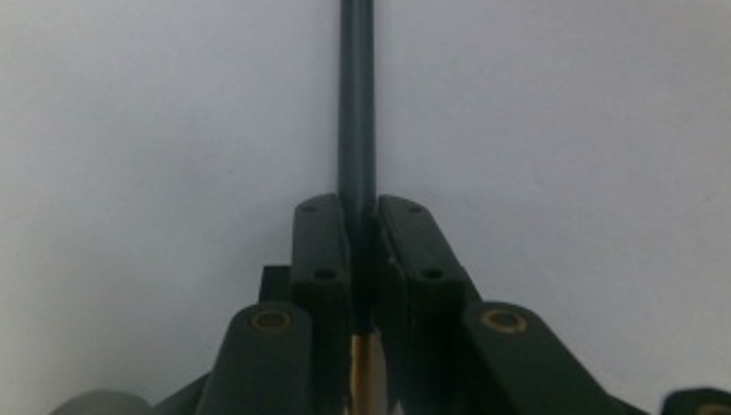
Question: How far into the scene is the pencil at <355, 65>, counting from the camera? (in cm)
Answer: Close to 10.8 centimetres.

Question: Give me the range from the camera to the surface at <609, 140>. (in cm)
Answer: 11.6 centimetres, roughly.

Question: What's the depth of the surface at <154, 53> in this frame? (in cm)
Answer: Close to 10.7 centimetres.

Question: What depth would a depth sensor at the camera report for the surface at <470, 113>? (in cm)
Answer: 11.3 centimetres.

